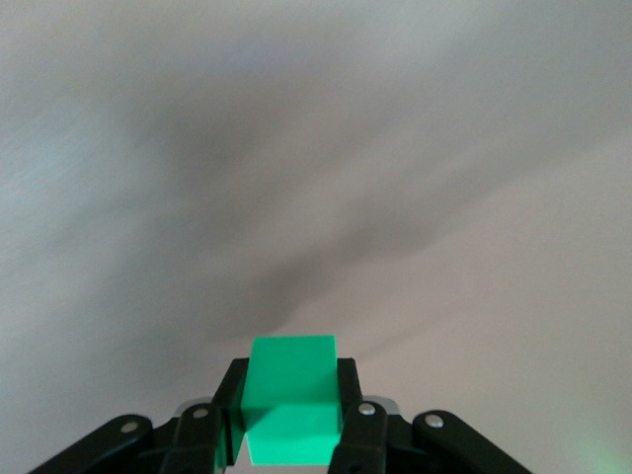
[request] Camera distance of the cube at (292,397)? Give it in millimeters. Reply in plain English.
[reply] Looks like 138 millimetres.
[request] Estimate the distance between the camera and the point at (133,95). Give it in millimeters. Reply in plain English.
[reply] About 174 millimetres.
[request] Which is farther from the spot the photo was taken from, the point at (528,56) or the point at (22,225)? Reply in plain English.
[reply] The farther one is the point at (22,225).
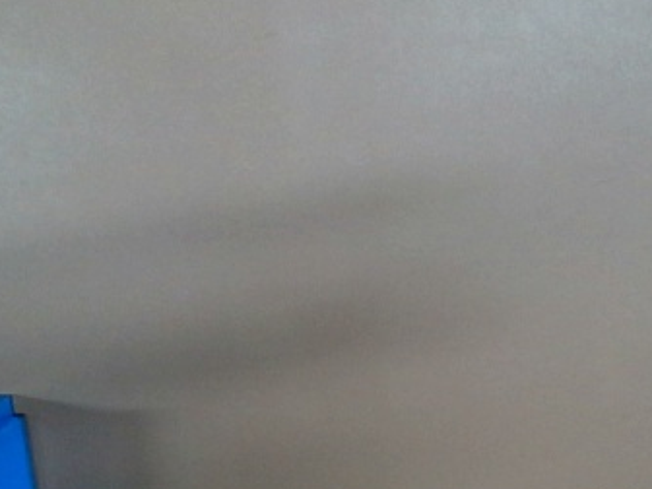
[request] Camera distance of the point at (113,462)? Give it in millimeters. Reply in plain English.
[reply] Looks like 702 millimetres.
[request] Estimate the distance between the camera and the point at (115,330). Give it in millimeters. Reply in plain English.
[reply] About 676 millimetres.
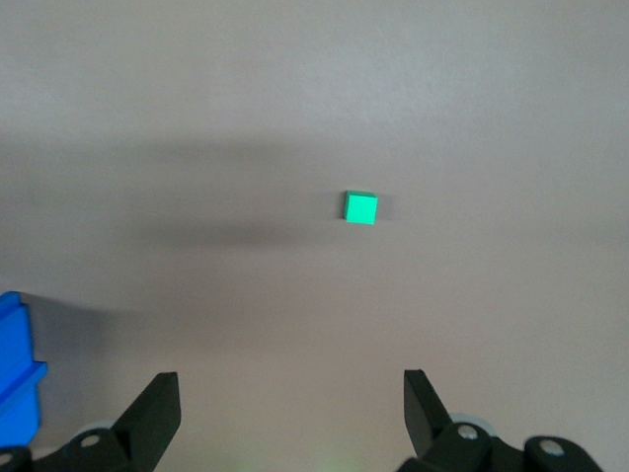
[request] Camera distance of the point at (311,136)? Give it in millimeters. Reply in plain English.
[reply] Looks like 485 millimetres.
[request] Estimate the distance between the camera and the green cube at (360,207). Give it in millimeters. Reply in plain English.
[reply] About 480 millimetres.
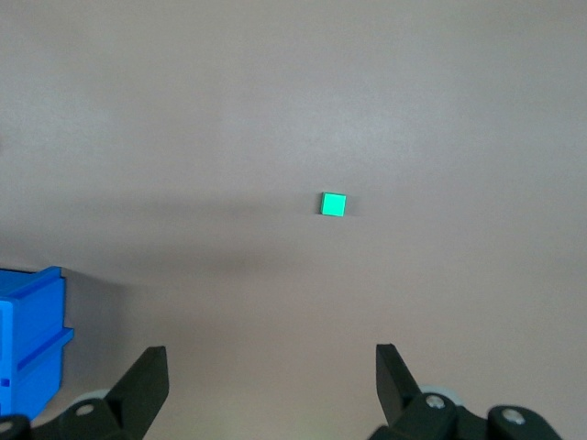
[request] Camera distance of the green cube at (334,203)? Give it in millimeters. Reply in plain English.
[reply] Looks like 589 millimetres.
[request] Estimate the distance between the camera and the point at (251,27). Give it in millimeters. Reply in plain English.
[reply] About 572 millimetres.
